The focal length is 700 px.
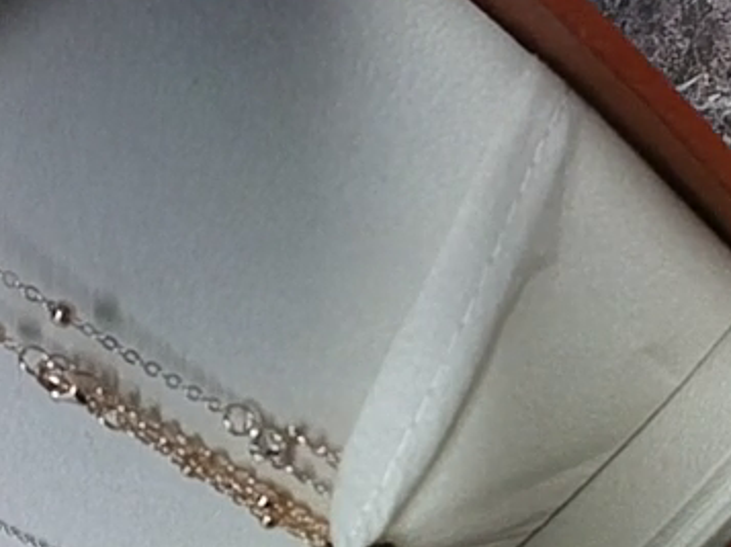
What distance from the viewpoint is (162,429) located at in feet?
0.323

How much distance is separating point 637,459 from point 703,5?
0.594 ft

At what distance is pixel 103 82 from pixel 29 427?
53 mm

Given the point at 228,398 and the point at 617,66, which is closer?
the point at 617,66

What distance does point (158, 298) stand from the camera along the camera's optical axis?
0.092 m

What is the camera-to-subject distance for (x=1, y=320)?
9.0 centimetres

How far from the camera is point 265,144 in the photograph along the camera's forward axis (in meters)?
0.087

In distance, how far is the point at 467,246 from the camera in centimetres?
9.3

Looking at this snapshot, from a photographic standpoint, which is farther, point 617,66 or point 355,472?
point 355,472

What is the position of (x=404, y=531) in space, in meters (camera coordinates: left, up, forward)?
(-0.006, -0.040, 0.104)

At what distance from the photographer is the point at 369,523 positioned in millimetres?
102

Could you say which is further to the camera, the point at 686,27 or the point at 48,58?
the point at 686,27

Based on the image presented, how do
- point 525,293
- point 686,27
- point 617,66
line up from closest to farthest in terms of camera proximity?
1. point 617,66
2. point 525,293
3. point 686,27

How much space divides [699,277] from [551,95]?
0.122ft

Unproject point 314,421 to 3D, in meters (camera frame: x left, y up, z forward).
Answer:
(0.007, -0.021, 0.100)

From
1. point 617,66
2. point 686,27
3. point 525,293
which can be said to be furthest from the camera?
point 686,27

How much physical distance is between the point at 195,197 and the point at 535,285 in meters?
0.048

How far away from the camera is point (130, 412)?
9.7 cm

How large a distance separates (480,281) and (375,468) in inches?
1.24

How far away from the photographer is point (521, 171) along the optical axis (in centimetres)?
9.0

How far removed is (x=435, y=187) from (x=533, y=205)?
0.044 feet

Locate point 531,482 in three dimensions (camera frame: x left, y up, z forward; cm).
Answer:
(-2.6, -3.3, 10.6)

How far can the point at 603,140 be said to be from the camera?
0.298 feet
